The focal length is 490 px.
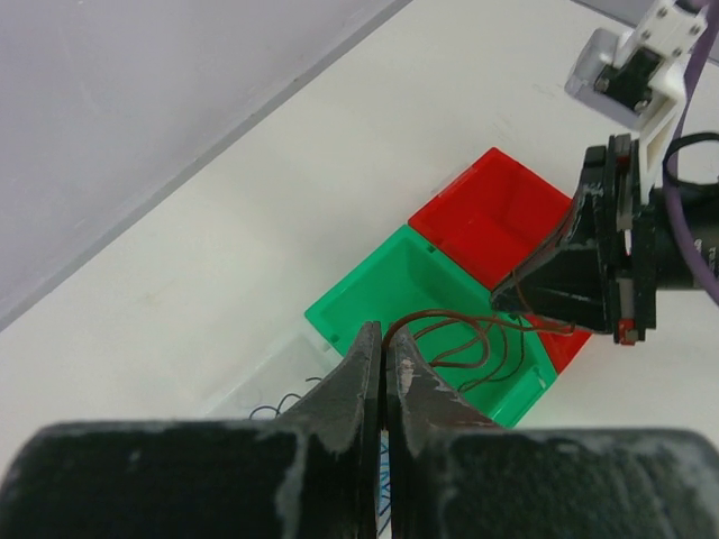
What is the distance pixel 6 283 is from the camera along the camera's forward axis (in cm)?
51.4

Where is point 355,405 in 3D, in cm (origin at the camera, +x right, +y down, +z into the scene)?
(-0.1, 2.3, 8.3)

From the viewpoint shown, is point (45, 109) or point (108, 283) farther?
point (108, 283)

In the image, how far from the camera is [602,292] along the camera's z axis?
10.24 inches

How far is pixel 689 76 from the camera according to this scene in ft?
0.637

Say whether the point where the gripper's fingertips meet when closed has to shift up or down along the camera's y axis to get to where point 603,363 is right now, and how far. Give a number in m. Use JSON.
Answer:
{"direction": "down", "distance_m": 0.067}

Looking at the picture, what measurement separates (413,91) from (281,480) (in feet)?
2.052

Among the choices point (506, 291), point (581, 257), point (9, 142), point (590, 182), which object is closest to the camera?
point (590, 182)

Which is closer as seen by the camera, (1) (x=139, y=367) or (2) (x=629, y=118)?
(2) (x=629, y=118)

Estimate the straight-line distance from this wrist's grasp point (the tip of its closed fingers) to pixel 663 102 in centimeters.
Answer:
16.0

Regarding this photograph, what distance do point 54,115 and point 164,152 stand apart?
0.123m

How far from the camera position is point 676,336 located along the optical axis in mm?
431

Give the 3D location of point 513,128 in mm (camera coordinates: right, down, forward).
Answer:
(183, -167, 563)

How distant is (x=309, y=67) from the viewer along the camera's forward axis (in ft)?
2.113

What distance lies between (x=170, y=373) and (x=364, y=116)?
363 millimetres

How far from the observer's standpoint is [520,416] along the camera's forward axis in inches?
15.12

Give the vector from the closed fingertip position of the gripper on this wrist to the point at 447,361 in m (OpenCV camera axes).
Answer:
(0.073, 0.065, 0.291)

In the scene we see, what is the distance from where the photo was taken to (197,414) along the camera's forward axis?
0.450 m

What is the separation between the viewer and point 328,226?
0.528 meters

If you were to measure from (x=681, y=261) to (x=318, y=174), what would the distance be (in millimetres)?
406

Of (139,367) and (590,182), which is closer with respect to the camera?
(590,182)

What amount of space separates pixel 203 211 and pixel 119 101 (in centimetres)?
13.4

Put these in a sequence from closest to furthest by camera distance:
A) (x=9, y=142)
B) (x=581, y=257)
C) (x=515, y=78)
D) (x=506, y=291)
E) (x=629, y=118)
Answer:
(x=629, y=118)
(x=581, y=257)
(x=506, y=291)
(x=9, y=142)
(x=515, y=78)

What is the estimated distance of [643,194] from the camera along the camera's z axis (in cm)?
21.9

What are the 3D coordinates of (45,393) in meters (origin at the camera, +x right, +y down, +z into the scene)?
(-0.296, 0.117, 0.475)

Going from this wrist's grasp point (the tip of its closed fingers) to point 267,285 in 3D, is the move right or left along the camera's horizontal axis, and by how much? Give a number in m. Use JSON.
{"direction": "left", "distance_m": 0.101}
